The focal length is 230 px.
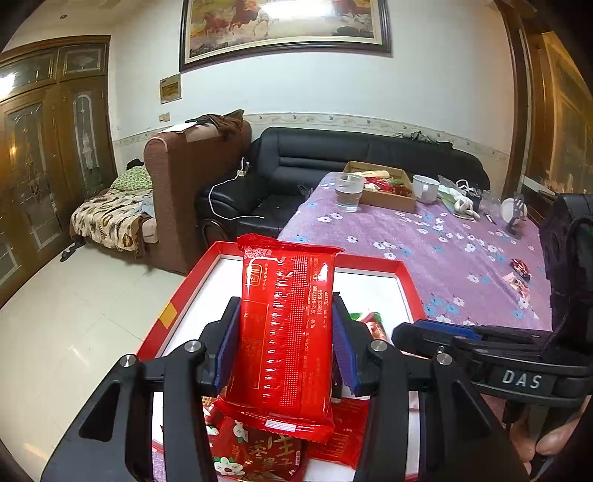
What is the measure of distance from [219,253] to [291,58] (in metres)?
1.845

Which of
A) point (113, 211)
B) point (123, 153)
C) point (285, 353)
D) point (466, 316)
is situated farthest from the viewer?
point (123, 153)

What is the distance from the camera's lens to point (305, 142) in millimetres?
1513

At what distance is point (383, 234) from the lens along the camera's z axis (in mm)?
405

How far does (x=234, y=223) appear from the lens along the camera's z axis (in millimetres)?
1271

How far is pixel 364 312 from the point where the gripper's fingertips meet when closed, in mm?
148

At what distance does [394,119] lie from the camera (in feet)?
4.734

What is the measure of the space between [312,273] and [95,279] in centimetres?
198.0

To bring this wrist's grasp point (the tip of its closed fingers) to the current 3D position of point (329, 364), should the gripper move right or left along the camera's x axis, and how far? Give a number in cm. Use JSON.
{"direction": "right", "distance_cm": 2.1}

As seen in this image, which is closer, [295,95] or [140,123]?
[295,95]

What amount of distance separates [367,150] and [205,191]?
1.097 meters

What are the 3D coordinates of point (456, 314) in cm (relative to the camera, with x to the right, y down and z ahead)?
(22.7, 9.5, 23.1)

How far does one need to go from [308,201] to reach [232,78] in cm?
177.4

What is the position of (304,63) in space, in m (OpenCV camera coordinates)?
(0.152, -1.418, 1.394)

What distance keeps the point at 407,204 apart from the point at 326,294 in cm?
49.0

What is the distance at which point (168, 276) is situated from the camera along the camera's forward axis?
1.432m

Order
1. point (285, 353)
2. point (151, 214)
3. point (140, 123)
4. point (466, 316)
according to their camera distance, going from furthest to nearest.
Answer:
point (140, 123)
point (151, 214)
point (466, 316)
point (285, 353)

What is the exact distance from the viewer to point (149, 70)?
1.646 m

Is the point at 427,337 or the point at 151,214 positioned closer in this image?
the point at 427,337

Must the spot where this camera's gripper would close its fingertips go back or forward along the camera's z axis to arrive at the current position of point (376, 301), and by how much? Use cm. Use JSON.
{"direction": "forward", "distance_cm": 12.3}

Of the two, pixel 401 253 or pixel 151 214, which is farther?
pixel 151 214

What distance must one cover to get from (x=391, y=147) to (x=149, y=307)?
1909 mm

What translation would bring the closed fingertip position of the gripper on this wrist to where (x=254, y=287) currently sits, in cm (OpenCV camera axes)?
(-1.5, -1.2, -1.8)

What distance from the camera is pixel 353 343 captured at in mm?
79

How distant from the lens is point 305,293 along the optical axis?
110mm

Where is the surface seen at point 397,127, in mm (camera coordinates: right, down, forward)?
(871, -895, 1457)

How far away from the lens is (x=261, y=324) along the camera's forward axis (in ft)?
0.338
